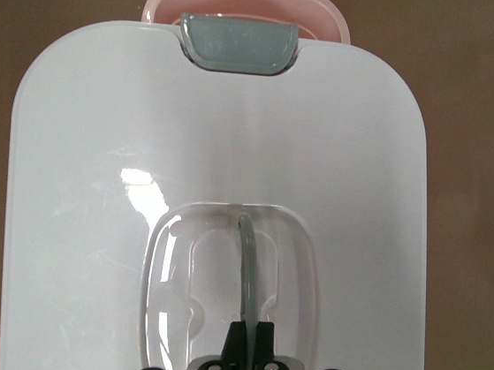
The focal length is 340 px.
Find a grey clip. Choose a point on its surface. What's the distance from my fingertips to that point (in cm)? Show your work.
Where the fingertips would meet: pixel (250, 343), depth ≈ 16.4 cm
Grey clip: pixel (223, 44), depth ≈ 18.8 cm
Ahead = object depth - fingertip depth = 18.8 - 16.4 = 2.4 cm
Right of the fingertips ≈ -1.7 cm
Down from the fingertips ≈ -15.6 cm
Total distance = sqrt(ahead^2 + right^2 + down^2) = sqrt(2.4^2 + (-1.7)^2 + (-15.6)^2) = 15.9 cm
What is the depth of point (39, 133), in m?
0.172
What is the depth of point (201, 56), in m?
0.189
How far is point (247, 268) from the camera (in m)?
0.176
